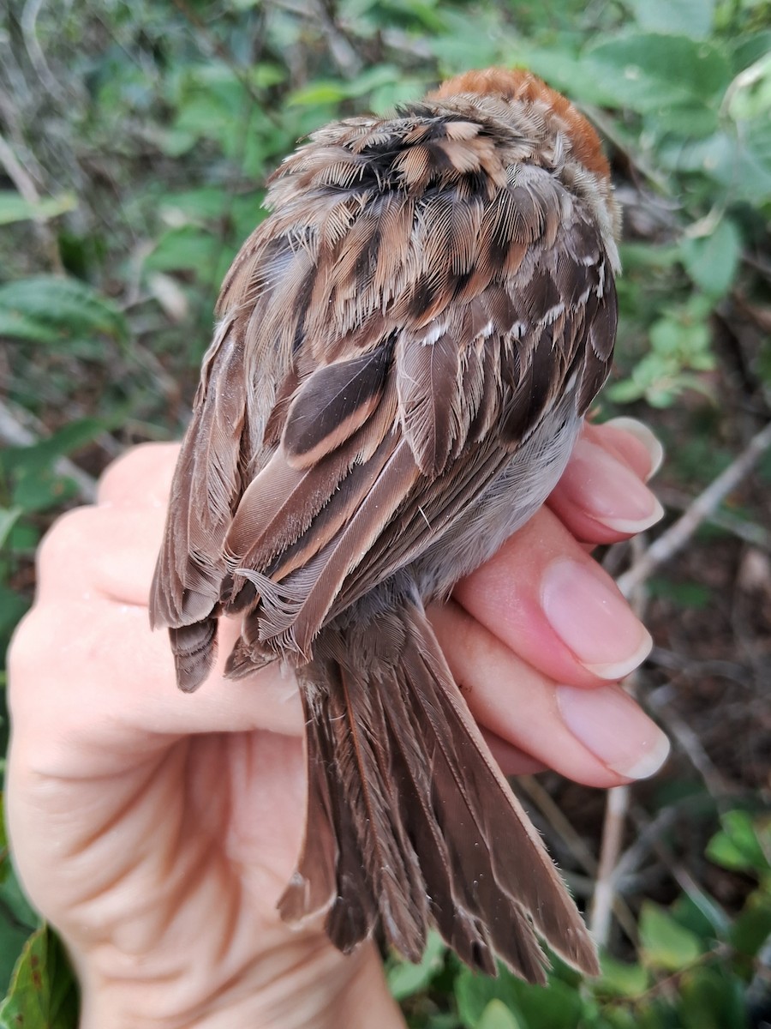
lens-to-tail feather @ <418, 812> distance: 0.127 meters.
the tail feather @ <418, 812> → the surface at <434, 787> length: 0.004 meters.
the surface at <502, 623> depth (from camera): 0.134 meters.
spatial distance the surface at <502, 623> to the surface at <167, 602>: 0.045 meters.
